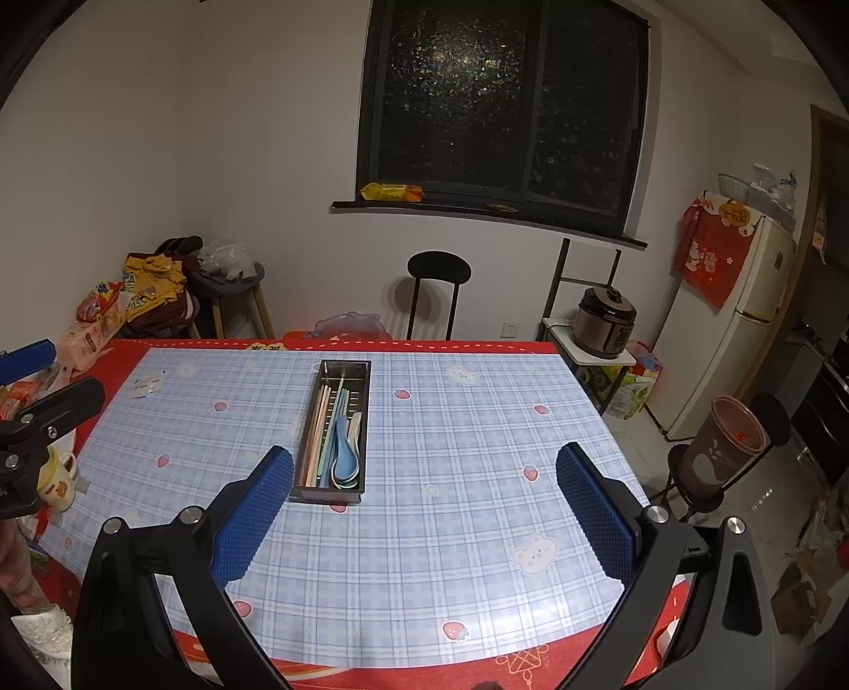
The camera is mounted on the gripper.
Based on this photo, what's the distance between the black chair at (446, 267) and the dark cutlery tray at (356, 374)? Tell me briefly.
They're about 735 millimeters apart.
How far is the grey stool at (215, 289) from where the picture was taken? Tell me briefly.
Estimated at 1022 millimeters.
